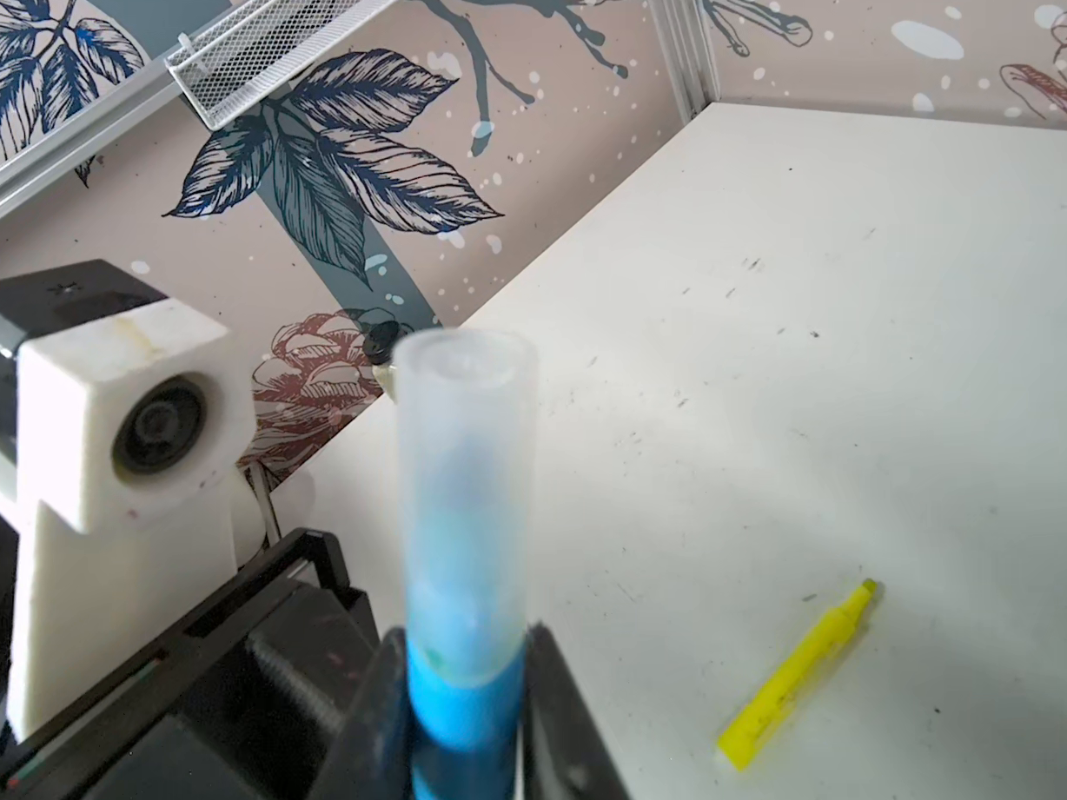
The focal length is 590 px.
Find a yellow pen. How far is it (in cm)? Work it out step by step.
Pixel: (831, 634)
Edge pixels: (727, 758), (874, 580)
Apparent span = sqrt((874 - 727)^2 + (758 - 580)^2) = 231 px
Actual span ≈ 11.8 cm
Depth = focal length * actual span / apparent span = 590 * 11.8 / 231 = 30.1 cm
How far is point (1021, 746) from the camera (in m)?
0.257
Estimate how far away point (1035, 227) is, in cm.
42.1
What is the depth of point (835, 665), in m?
0.307
